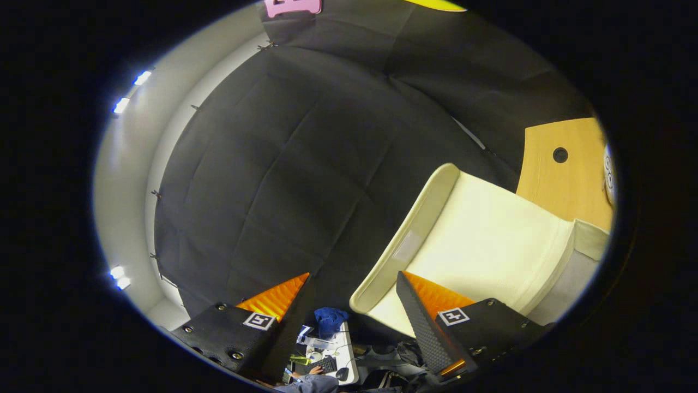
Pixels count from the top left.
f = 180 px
the spot at pixel (371, 100) z-depth: 67 centimetres
Euclidean distance the spot at pixel (371, 100) to the spot at pixel (317, 140): 32 centimetres
the spot at pixel (420, 129) distance from lens: 68 centimetres
estimated depth of the spot at pixel (389, 75): 63 centimetres
depth of the spot at pixel (317, 140): 71 centimetres
